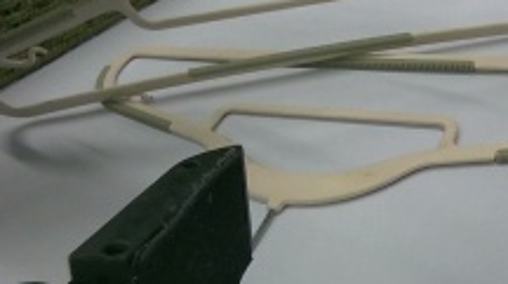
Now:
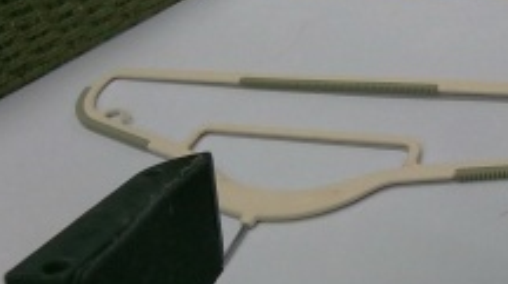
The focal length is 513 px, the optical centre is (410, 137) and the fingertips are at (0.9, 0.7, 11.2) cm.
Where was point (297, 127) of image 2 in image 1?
[324, 107]
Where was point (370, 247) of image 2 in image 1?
[406, 234]
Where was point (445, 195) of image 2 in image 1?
[485, 178]
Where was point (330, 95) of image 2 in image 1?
[358, 72]
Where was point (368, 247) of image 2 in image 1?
[403, 234]
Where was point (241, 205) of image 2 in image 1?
[268, 189]
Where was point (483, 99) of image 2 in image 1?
out of view
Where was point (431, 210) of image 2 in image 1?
[471, 194]
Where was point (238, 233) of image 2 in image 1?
[265, 218]
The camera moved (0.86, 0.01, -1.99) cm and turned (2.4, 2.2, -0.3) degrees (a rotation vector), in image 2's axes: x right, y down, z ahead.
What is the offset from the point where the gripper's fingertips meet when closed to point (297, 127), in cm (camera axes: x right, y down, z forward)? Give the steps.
Match in image 1: (324, 107)
Lens distortion: small
Corrected for the turn = (324, 107) rotated by (-2.4, -2.2, 0.3) degrees = (304, 128)
Parallax in x = 304 - 297 = 7 px, too small to triangulate
Depth by eye: about 32.5 cm
Right of the camera = (x - centre x) * depth / focal length = (297 - 410) * 32.5 / 513 = -7.2 cm
Down from the camera = (y - centre y) * depth / focal length = (127 - 137) * 32.5 / 513 = -0.6 cm
From the fingertips = (right, down, depth) - fingertips = (-7.2, -0.6, 32.5) - (0.9, 0.7, 11.2) = (-8.1, -1.3, 21.3) cm
Between the fingers? no
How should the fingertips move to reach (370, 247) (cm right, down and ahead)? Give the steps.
Match in image 1: (406, 234)
Lens distortion: small
Corrected for the turn = (406, 234) rotated by (-2.4, -2.2, 0.3) degrees = (386, 256)
Parallax in x = 386 - 370 = 16 px
Pixels from centre = 386 - 410 = -24 px
Depth = (focal length * move right - pixels from centre * move ahead) / parallax = (513 * 0.86 - (-24) * (-1.99)) / 16 = (441.18 - 47.76) / 16 = 393.42 / 16 = 24.6 cm
Right of the camera = (x - centre x) * depth / focal length = (370 - 410) * 24.6 / 513 = -1.9 cm
Down from the camera = (y - centre y) * depth / focal length = (247 - 137) * 24.6 / 513 = 5.3 cm
From the fingertips = (right, down, depth) - fingertips = (-1.9, 5.3, 24.6) - (0.9, 0.7, 11.2) = (-2.8, 4.6, 13.4) cm
Between the fingers? no
